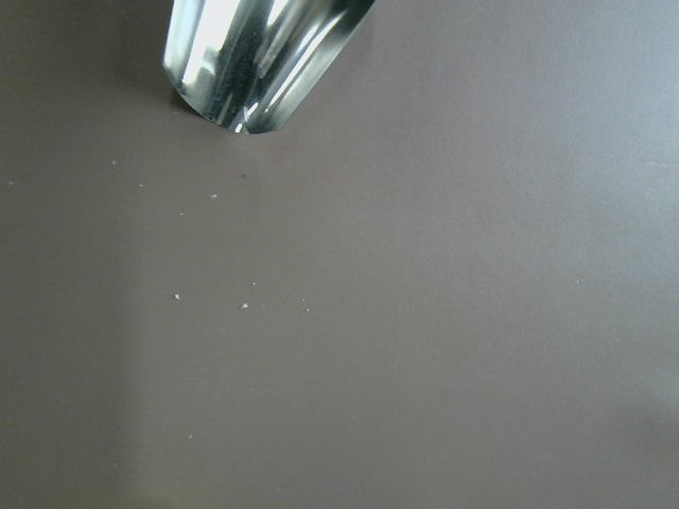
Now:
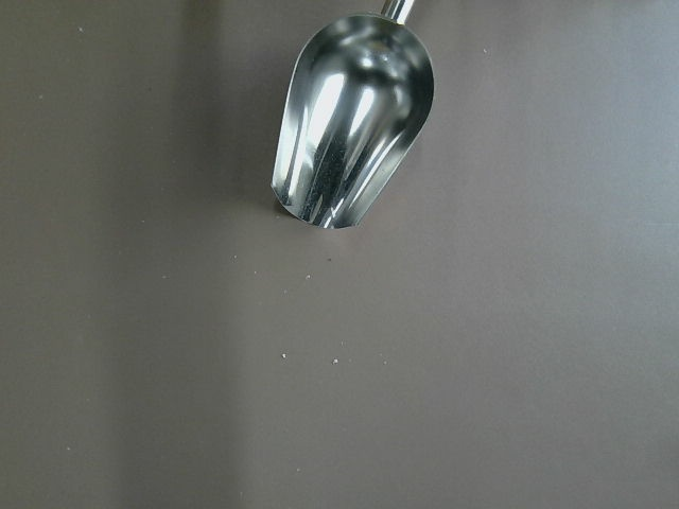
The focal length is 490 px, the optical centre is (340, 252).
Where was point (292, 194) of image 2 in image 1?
[193, 81]
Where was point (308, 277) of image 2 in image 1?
[213, 197]
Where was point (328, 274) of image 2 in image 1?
[240, 194]
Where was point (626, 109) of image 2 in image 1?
[623, 17]
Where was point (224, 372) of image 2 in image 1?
[97, 314]
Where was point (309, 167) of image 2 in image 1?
[218, 46]
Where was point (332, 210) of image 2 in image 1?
[247, 110]
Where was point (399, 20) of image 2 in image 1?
out of view
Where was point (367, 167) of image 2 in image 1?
[295, 55]
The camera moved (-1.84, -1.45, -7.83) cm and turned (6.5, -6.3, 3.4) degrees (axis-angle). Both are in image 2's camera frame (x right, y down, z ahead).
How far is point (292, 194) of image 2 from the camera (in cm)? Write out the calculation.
Match in image 1: (193, 81)
Lens distortion: small
Corrected for the turn = (193, 81) rotated by (-6.5, 6.3, -3.4) degrees = (246, 152)
Shift in x = 246 - 292 = -46 px
Pixels from centre = 246 - 340 = -94 px
Depth = (focal length * move right - pixels from centre * move ahead) / shift = (490 * (-1.84) - (-94) * (-7.83)) / (-46) = (-901.6 - 736.02) / (-46) = -1637.62 / (-46) = 35.6 cm
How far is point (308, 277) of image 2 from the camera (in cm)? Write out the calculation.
Match in image 1: (213, 197)
Lens distortion: small
Corrected for the turn = (213, 197) rotated by (-6.5, 6.3, -3.4) degrees = (268, 259)
Shift in x = 268 - 308 = -40 px
Pixels from centre = 268 - 340 = -72 px
Depth = (focal length * move right - pixels from centre * move ahead) / shift = (490 * (-1.84) - (-72) * (-7.83)) / (-40) = (-901.6 - 563.76) / (-40) = -1465.36 / (-40) = 36.6 cm
